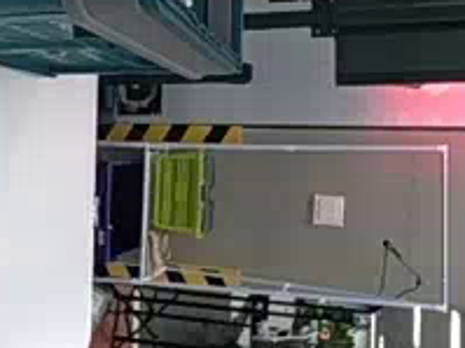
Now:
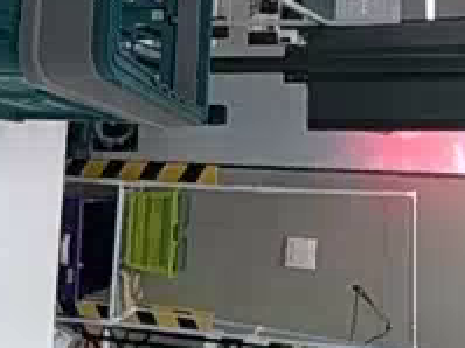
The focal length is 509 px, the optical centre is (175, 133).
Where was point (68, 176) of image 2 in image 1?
[98, 137]
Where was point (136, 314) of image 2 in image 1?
[166, 273]
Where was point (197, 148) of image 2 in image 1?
[221, 108]
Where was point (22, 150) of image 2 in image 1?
[55, 107]
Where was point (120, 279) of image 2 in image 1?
[149, 239]
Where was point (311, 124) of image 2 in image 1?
[340, 79]
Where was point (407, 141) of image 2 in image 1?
[436, 95]
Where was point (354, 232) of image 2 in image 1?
[382, 188]
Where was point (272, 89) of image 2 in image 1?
[298, 45]
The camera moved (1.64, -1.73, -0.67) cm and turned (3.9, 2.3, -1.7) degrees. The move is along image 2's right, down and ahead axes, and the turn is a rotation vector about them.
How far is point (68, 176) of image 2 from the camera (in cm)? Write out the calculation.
Match in image 1: (98, 137)
Lens distortion: small
Corrected for the turn = (98, 137) rotated by (-3.9, -2.3, 1.7) degrees = (76, 169)
Shift in x = 76 - 68 = 8 px, too small to triangulate
Estimated depth ≈ 239.8 cm
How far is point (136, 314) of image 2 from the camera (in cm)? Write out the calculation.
Match in image 1: (166, 273)
Lens distortion: small
Corrected for the turn = (166, 273) rotated by (-3.9, -2.3, 1.7) degrees = (140, 311)
Shift in x = 140 - 136 = 4 px, too small to triangulate
Estimated depth ≈ 223.7 cm
